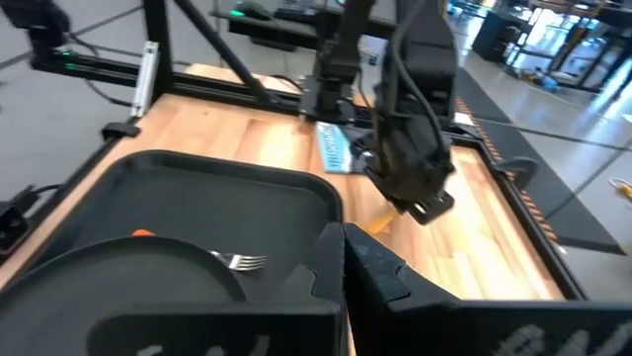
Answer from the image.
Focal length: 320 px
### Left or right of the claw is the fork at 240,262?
left

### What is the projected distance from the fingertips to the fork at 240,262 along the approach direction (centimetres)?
24.9

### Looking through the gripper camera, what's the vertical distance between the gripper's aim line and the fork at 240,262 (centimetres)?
down: 18.5

